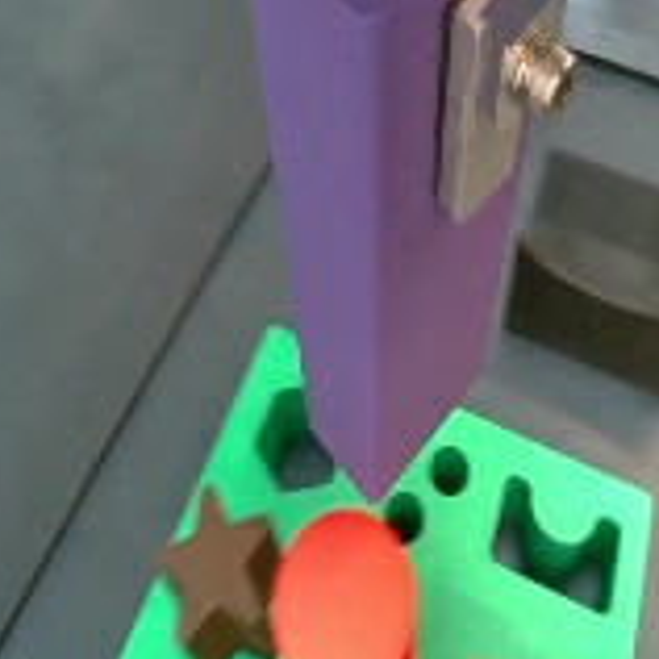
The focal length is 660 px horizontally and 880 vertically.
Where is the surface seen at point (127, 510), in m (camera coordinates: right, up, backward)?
(-0.124, -0.083, -0.422)

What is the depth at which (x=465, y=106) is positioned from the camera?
0.134 metres

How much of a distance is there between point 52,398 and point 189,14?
0.753 ft

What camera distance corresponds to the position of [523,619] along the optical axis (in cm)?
32.0

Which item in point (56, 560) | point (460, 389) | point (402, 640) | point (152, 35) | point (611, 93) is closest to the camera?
point (402, 640)

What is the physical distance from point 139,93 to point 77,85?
0.138ft

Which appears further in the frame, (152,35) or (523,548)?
(152,35)

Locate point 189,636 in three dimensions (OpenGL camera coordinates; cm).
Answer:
(-5.8, -9.6, -28.6)

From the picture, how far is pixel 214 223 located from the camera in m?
0.489

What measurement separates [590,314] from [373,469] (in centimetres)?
22.2

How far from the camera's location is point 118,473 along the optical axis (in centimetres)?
43.2

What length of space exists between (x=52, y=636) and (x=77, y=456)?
0.077 m

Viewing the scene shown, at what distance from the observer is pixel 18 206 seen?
1.343 ft

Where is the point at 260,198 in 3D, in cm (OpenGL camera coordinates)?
(-5.3, 7.8, -51.8)

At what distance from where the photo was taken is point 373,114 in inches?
5.07

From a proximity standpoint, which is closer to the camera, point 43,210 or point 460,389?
point 460,389

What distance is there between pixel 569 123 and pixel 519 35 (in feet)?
1.434

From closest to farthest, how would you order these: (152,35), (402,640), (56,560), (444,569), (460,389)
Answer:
1. (402,640)
2. (460,389)
3. (444,569)
4. (56,560)
5. (152,35)

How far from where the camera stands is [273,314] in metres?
0.471

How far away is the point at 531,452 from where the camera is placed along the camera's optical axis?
35.5 centimetres

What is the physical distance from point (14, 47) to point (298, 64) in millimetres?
344

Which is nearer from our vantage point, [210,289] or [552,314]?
[552,314]

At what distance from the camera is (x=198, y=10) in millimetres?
494
